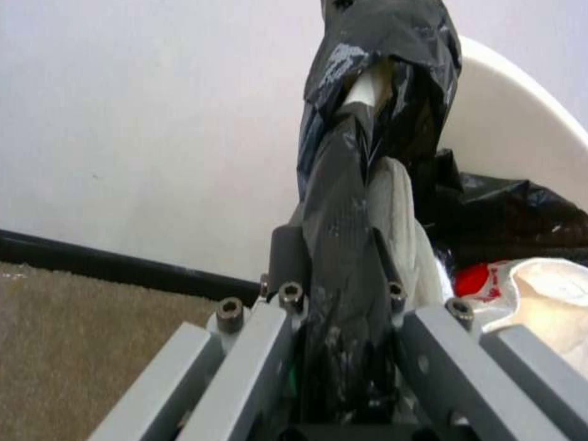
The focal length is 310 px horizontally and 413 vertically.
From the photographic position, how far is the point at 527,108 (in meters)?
0.16

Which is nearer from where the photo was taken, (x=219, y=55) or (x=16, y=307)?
(x=219, y=55)

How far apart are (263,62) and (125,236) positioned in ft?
0.91

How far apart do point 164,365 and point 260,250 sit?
0.40m

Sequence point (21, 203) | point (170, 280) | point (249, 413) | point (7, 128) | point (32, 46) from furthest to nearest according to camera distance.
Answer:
point (170, 280), point (21, 203), point (7, 128), point (32, 46), point (249, 413)

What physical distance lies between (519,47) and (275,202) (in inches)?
12.27

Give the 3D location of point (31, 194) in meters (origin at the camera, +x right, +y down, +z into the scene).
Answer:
(-0.324, -0.024, 0.375)

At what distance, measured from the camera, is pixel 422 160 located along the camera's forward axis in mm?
163

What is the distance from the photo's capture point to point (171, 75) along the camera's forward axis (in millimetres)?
309

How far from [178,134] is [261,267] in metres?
0.22

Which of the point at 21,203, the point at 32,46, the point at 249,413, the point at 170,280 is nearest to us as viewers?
the point at 249,413

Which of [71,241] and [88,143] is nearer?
[88,143]

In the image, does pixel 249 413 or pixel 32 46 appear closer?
pixel 249 413

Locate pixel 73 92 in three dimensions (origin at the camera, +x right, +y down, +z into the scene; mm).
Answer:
(-222, -97, 307)

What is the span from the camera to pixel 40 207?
38.8 centimetres

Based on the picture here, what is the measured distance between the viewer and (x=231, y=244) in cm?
46.5

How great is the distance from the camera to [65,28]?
27.5 centimetres

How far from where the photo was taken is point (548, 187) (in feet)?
0.59

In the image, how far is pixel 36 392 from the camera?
37.1 cm

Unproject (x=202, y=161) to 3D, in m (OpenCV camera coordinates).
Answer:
(-0.111, -0.054, 0.371)

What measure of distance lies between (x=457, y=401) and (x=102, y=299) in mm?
501

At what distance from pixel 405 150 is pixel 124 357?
1.437ft

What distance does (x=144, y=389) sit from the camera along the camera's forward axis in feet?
0.24
